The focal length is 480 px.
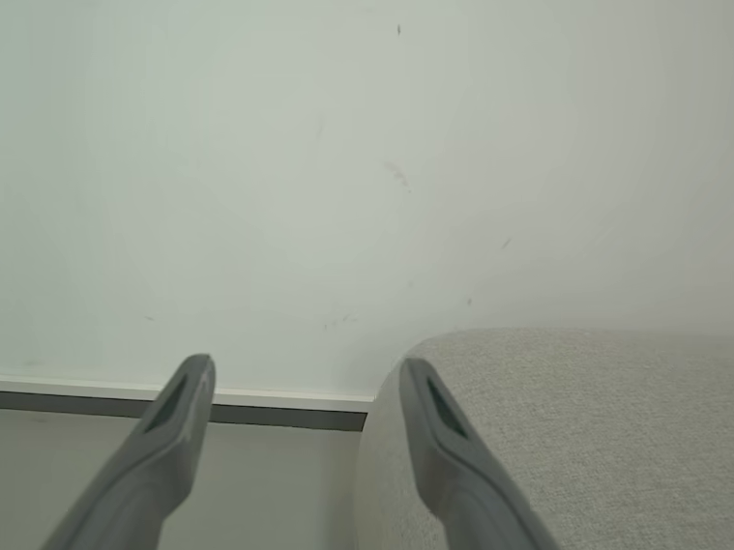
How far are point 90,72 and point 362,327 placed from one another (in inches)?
19.11

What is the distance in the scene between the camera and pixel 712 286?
0.732 m

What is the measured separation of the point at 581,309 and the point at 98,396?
0.781 m

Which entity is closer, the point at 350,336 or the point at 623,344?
the point at 623,344

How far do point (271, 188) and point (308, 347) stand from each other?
9.80 inches

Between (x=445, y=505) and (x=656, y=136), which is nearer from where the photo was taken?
(x=445, y=505)

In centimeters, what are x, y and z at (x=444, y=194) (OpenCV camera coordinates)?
(9.8, -10.3, 65.4)

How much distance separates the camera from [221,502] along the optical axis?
62.4 centimetres

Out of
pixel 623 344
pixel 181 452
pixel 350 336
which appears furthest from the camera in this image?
pixel 350 336

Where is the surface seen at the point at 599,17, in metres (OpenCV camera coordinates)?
(0.257, -0.286, 0.591)

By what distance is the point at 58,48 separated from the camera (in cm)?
55.3

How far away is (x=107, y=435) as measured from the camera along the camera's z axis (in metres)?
0.710

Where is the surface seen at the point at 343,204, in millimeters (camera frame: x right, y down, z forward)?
(-34, -93, 649)

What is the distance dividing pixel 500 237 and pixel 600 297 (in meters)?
0.185

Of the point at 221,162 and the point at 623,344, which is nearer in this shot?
the point at 623,344

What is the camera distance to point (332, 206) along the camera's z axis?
0.649m

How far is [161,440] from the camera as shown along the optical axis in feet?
0.254

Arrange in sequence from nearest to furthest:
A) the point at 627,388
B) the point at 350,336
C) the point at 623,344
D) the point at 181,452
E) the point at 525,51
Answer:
the point at 181,452, the point at 627,388, the point at 623,344, the point at 525,51, the point at 350,336

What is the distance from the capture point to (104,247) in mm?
644

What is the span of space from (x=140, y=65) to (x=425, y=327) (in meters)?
0.511

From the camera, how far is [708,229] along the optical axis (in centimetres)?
69.7

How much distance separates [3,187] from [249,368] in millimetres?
428

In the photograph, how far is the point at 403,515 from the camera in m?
0.319
